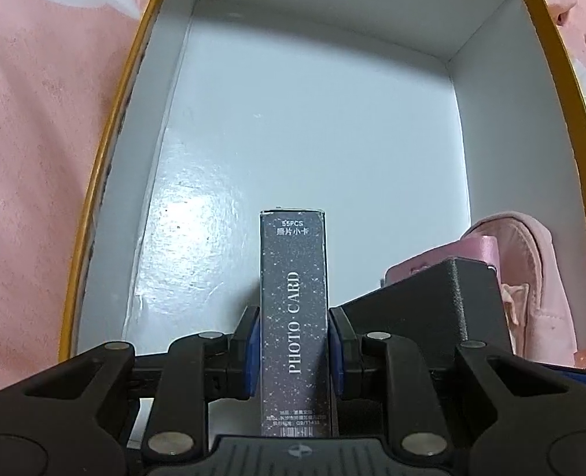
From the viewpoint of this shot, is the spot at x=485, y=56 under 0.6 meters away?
yes
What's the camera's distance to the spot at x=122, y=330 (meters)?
around 0.196 meters
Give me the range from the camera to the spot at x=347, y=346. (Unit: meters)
around 0.110 meters
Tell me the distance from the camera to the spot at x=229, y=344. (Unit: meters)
around 0.109 meters
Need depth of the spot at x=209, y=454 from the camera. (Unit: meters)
around 0.062 meters
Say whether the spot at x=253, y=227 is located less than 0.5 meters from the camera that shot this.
yes
